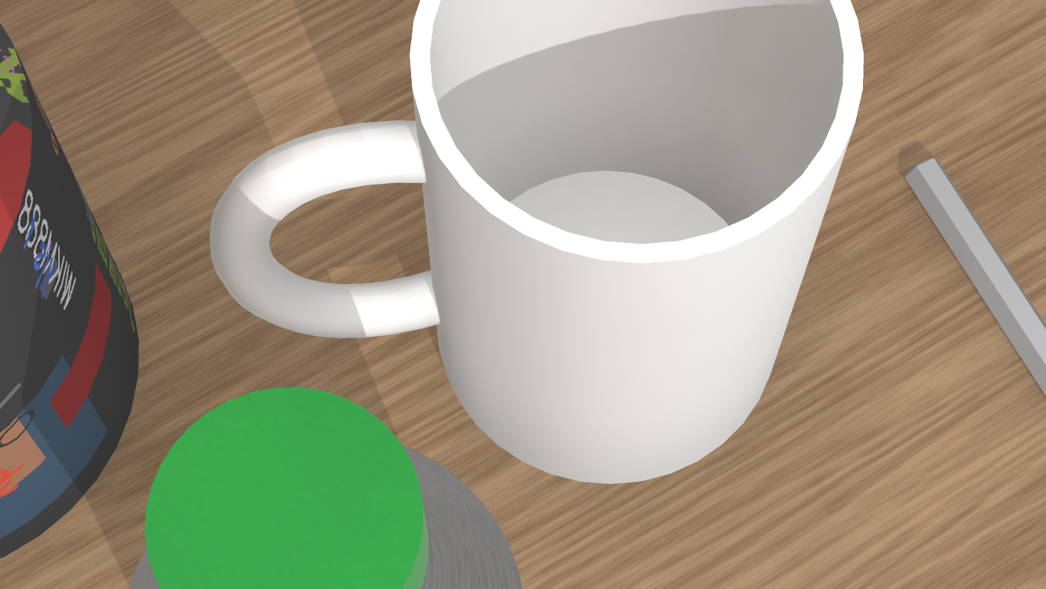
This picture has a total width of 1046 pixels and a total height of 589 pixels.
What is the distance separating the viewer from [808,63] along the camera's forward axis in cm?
32.8

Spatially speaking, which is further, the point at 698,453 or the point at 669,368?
the point at 698,453

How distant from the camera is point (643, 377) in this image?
0.336 m

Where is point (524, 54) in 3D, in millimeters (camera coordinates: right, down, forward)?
(0, -42, 357)

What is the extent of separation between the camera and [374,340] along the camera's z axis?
402 mm

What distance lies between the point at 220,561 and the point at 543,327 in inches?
4.46

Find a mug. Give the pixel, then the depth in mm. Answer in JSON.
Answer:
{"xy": [595, 164], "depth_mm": 409}

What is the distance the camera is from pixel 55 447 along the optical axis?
35.9 centimetres

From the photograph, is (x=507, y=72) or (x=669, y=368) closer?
(x=669, y=368)

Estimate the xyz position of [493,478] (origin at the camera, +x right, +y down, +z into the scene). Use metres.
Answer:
(-0.006, 0.035, 0.392)

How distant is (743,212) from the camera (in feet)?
1.299

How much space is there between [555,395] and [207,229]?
0.321ft

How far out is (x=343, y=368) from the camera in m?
0.400

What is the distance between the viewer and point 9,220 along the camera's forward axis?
0.302 metres

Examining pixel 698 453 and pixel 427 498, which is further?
pixel 698 453

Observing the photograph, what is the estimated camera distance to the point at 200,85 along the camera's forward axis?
1.390 ft

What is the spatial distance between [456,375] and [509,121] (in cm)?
4.9

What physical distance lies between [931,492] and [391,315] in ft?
0.359
